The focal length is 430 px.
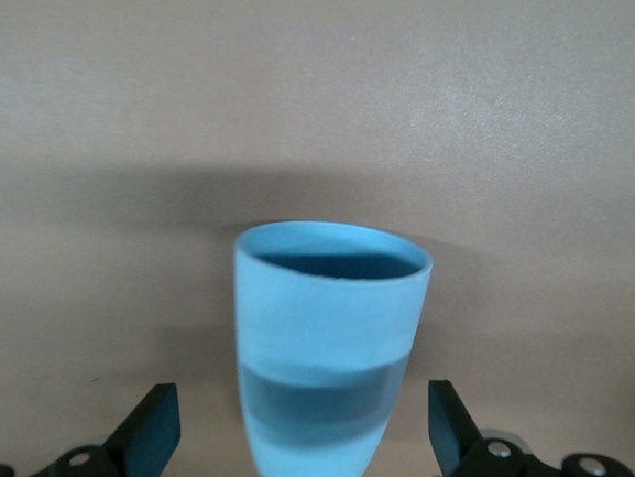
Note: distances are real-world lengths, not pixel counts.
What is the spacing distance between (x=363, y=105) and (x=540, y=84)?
0.078 meters

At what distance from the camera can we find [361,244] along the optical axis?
20.2 cm

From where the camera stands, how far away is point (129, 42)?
193 mm

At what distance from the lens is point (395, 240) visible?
0.657 feet

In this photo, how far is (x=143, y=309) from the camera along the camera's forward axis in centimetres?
21.8

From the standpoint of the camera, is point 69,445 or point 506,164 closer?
point 506,164

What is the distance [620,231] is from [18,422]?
1.067 feet

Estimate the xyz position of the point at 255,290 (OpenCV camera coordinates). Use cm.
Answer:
(-2.3, 1.9, 15.8)

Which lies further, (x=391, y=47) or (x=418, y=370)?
(x=418, y=370)

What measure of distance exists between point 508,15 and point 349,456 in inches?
7.76

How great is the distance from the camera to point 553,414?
0.213 meters

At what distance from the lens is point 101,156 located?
0.671 ft

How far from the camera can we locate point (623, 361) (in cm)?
20.4

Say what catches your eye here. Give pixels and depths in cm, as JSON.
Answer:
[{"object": "cup", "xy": [330, 351], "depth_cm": 15.4}, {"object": "brown table", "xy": [330, 80], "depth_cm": 18.9}]

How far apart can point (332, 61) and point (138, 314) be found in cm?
15.6

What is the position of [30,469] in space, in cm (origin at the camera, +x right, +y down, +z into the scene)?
(-16.0, 12.9, 24.2)

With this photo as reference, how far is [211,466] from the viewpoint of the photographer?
0.234 m

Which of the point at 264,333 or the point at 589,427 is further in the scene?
the point at 589,427
